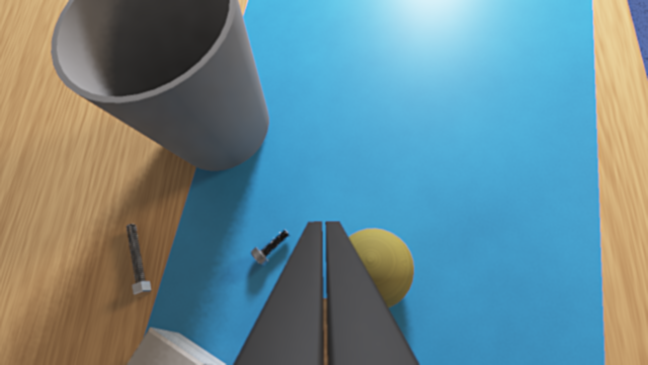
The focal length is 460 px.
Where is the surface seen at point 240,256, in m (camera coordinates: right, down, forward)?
(-0.048, 0.042, 0.266)

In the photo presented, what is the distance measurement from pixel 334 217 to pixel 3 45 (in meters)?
0.31

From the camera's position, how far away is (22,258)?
0.29m

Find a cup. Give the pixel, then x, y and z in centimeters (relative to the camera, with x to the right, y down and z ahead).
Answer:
[156,53], at (-9.9, -7.6, 27.3)

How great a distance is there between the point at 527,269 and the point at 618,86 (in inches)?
4.85

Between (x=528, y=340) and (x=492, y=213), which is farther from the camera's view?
(x=492, y=213)

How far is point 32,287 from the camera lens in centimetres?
28.1

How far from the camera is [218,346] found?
24.8 cm

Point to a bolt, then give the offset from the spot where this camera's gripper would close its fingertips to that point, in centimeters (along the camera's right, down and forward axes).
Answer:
(268,248), offset (-3.1, 1.9, 9.0)

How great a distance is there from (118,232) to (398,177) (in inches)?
6.86

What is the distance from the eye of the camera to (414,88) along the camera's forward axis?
289 millimetres

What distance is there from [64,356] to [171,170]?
0.12 m

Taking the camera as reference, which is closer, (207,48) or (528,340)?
(528,340)

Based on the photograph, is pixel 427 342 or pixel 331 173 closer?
pixel 427 342

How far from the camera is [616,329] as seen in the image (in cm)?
21.9

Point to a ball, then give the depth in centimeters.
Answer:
[386, 263], 21.1 centimeters

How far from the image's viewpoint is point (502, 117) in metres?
0.27

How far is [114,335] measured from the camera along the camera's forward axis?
0.26 metres

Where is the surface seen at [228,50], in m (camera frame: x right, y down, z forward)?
(-0.043, -0.059, 0.205)

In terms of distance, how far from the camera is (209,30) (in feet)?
0.88
